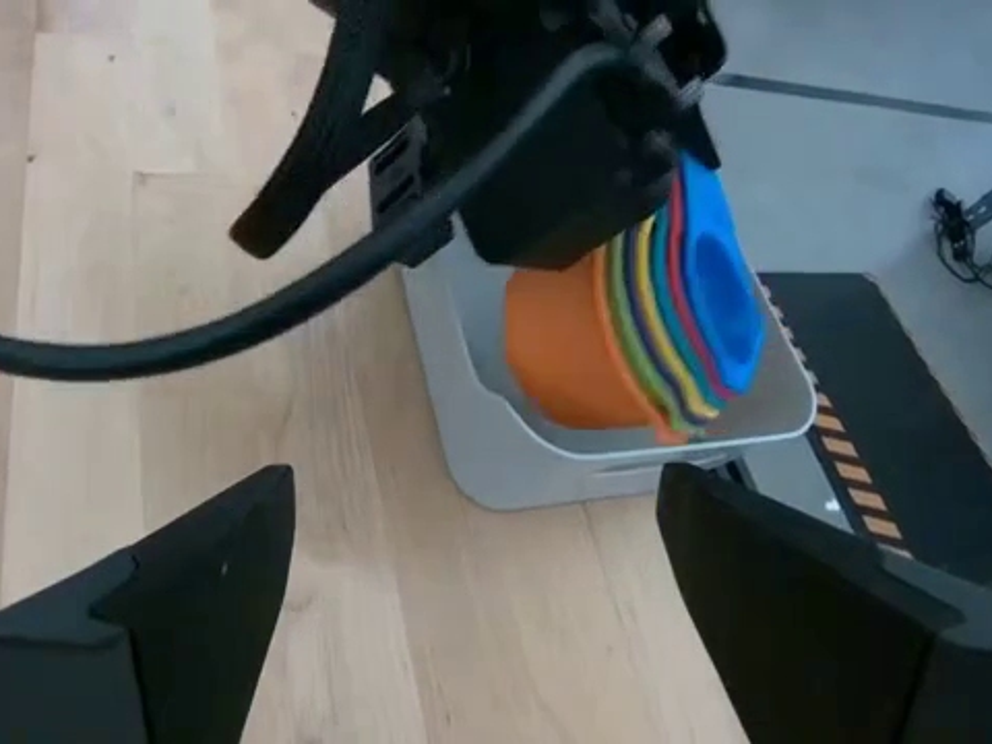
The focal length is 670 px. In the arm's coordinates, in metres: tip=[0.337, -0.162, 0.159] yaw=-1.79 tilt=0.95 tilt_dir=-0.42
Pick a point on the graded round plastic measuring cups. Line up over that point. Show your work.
Graded round plastic measuring cups: at (643, 311)
Going straight down, the gripper lands at: (316, 660)
Offset right in the picture ≈ 0.083 m
Offset up in the picture ≈ 0.094 m
Picture right, in the arm's axes = (cos(yaw), sin(yaw)) = (cos(-1.79), sin(-1.79)) = (-0.217, -0.976)
Picture up, in the arm's axes = (-sin(yaw), cos(yaw)) = (0.976, -0.217)
Move = offset right × picture right + offset up × picture up = 0.083 × (-0.217, -0.976) + 0.094 × (0.976, -0.217) = (0.074, -0.101) m
Target = tip + move = (0.337, -0.162) + (0.074, -0.101) = (0.411, -0.263) m
Distance to move = √(0.074² + (-0.101)²) = 0.125 m
Lined up before moving (within 0.02 m)? 0.125 ≥ 0.02, so no
